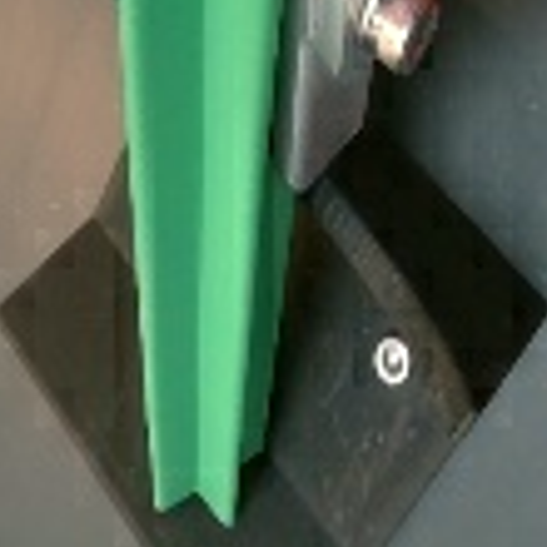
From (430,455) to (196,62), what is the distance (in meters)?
0.114

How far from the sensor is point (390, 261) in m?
0.152

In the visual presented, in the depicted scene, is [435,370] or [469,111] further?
[469,111]

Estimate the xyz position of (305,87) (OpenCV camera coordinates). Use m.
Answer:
(0.005, -0.022, 0.122)

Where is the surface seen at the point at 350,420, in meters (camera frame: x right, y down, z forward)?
(0.021, 0.030, 0.219)

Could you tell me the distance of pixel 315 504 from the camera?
0.742 feet

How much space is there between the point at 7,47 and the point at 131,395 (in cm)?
11.1

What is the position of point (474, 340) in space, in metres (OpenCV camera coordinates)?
(0.040, 0.010, 0.159)

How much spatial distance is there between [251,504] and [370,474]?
0.115ft

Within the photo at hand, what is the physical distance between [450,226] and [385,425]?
4.8 cm

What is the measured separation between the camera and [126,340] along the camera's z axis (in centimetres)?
23.9

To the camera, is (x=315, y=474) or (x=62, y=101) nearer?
(x=315, y=474)

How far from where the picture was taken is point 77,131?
261 mm

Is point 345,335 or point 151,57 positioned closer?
point 151,57

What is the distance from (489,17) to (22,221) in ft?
0.560

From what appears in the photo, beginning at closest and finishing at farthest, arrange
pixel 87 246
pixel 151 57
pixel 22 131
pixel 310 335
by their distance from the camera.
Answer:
1. pixel 151 57
2. pixel 310 335
3. pixel 87 246
4. pixel 22 131

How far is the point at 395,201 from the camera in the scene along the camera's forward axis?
17.8 centimetres

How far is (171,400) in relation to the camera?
190mm

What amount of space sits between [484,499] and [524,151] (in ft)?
0.228

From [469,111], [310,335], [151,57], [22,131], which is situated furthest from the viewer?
[22,131]

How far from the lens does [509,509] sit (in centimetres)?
20.8

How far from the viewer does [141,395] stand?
9.17 inches

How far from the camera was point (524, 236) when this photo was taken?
0.650 feet
